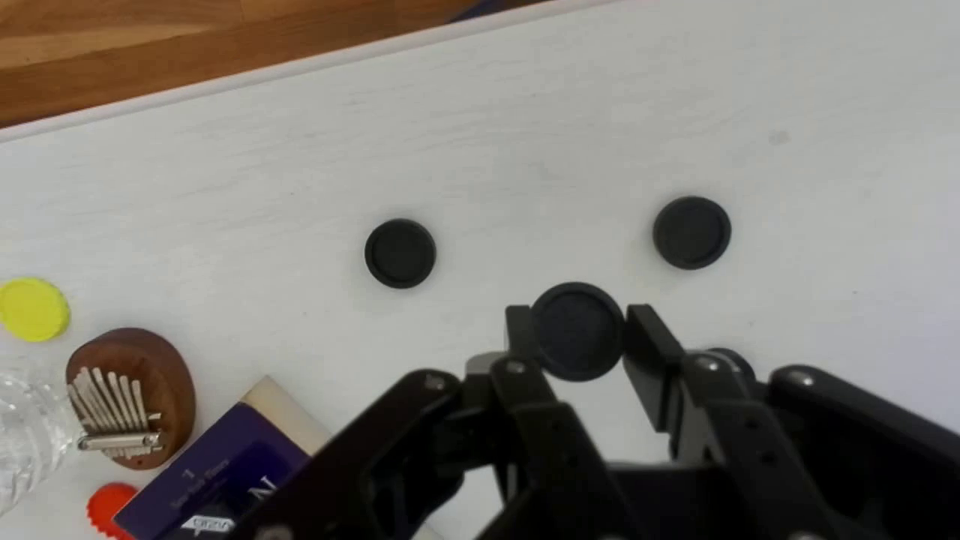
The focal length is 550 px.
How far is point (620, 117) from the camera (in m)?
0.226
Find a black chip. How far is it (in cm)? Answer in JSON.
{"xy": [401, 250], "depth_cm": 24.3}
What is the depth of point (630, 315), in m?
0.163
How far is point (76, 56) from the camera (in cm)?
83.4
